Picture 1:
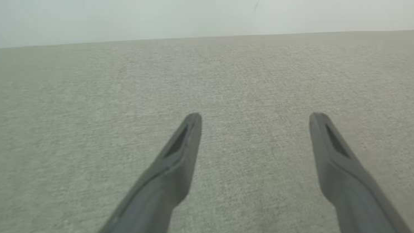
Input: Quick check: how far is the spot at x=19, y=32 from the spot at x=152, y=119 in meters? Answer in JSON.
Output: {"estimate_m": 0.423}
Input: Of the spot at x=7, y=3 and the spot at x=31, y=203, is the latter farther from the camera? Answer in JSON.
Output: {"estimate": false}
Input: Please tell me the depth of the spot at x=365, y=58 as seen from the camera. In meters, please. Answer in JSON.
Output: {"estimate_m": 0.308}
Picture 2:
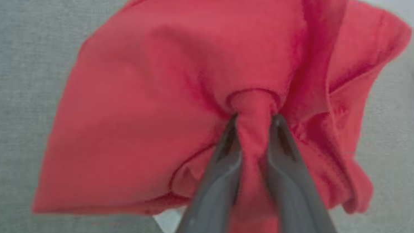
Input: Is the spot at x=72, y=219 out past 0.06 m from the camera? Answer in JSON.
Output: {"estimate": true}
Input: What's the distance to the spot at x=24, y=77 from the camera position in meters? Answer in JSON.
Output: {"estimate_m": 0.166}
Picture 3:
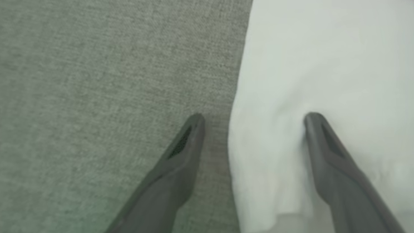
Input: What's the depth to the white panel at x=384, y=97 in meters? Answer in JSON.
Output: {"estimate_m": 0.098}
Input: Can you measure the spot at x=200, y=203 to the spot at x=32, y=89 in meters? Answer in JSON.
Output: {"estimate_m": 0.075}
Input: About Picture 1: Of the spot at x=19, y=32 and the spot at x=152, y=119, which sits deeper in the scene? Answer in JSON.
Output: {"estimate": "spot at x=19, y=32"}
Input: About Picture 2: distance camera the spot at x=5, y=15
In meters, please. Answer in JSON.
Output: {"estimate_m": 0.180}
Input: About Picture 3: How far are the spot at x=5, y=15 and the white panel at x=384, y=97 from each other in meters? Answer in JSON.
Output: {"estimate_m": 0.159}
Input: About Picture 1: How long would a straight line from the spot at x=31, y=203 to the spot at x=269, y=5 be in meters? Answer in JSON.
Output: {"estimate_m": 0.514}
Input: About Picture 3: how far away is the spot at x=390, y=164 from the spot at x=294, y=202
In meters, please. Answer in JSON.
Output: {"estimate_m": 0.040}
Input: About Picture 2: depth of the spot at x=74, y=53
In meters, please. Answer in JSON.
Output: {"estimate_m": 0.183}
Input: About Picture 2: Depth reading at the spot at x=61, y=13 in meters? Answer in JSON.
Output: {"estimate_m": 0.194}
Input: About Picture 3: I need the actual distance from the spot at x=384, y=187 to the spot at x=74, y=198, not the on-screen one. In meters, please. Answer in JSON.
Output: {"estimate_m": 0.108}
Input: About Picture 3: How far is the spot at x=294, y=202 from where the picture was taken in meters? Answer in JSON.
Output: {"estimate_m": 0.089}
